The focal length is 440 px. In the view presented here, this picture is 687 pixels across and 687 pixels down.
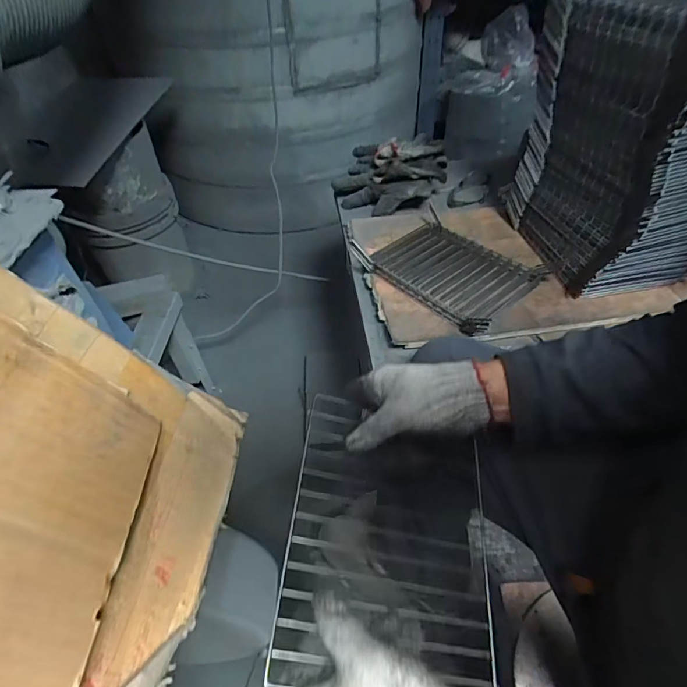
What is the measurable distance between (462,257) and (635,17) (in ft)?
1.322

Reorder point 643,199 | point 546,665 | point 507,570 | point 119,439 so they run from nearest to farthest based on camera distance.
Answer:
point 119,439 → point 643,199 → point 546,665 → point 507,570

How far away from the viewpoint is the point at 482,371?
41.9 centimetres

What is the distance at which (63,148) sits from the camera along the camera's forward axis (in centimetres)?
145.8

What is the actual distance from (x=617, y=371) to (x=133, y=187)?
3.848ft

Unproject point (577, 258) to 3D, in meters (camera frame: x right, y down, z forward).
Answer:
(0.398, -0.144, 0.746)

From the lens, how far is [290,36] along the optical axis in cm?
125.0

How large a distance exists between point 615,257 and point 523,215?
0.235 metres

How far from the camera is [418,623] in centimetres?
36.6

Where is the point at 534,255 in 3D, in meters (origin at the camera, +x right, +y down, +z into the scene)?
(0.362, -0.168, 0.835)

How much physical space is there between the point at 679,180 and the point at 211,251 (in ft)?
4.828

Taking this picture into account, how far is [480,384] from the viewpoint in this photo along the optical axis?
410 millimetres

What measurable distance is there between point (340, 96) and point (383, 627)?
1.554 m

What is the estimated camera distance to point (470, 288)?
0.772 m

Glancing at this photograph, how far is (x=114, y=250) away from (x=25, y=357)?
1201mm

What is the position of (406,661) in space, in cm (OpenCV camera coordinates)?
(4.2, 21.3, 29.5)

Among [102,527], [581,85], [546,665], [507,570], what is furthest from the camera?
[507,570]

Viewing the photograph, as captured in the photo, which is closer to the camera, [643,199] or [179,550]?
[179,550]

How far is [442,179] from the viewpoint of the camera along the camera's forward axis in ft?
3.275

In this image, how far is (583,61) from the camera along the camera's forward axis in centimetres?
68.4

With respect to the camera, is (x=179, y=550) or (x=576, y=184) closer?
(x=179, y=550)

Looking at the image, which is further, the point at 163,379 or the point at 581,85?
the point at 581,85

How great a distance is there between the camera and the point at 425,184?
0.951 meters
